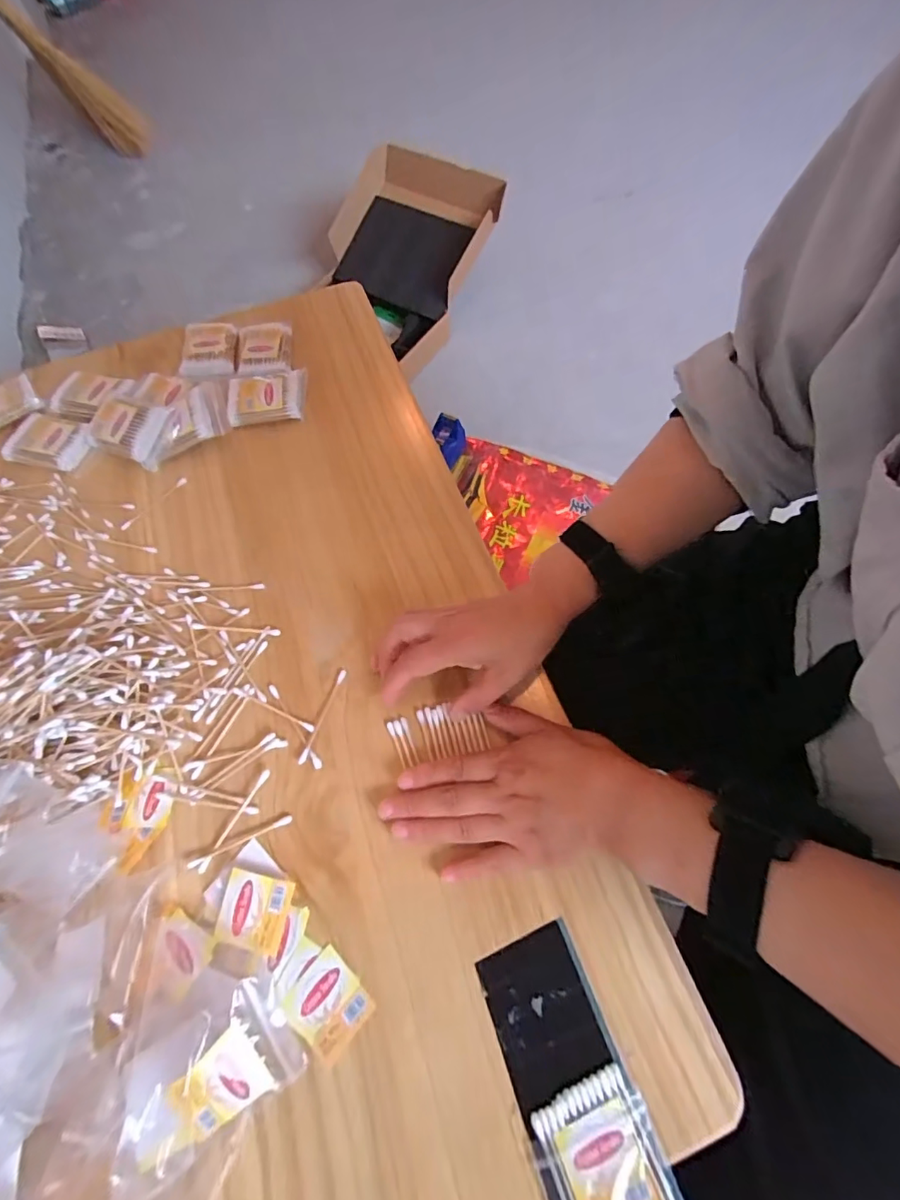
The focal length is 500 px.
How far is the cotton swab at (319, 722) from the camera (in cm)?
37.2
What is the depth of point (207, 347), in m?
0.540
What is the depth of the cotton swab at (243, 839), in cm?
33.3
